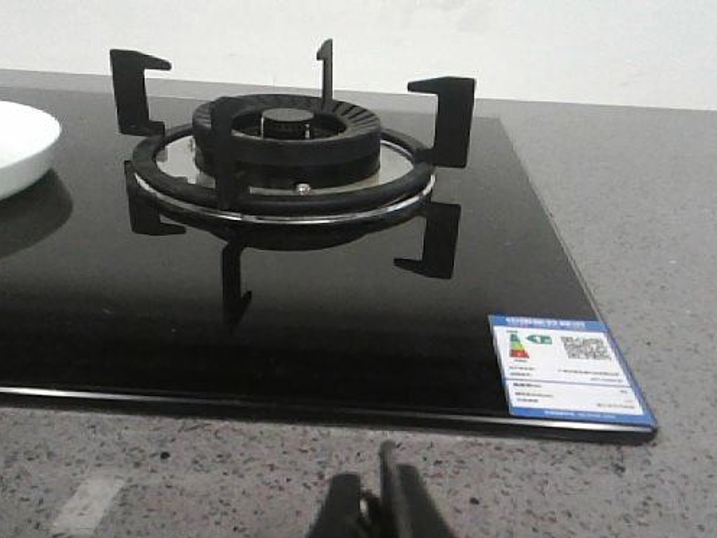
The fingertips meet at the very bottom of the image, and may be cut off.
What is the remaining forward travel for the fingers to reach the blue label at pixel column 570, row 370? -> Approximately 5.3 inches.
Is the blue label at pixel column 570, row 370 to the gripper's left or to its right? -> Right.
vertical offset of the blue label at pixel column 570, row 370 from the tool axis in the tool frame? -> 1.2 inches down.
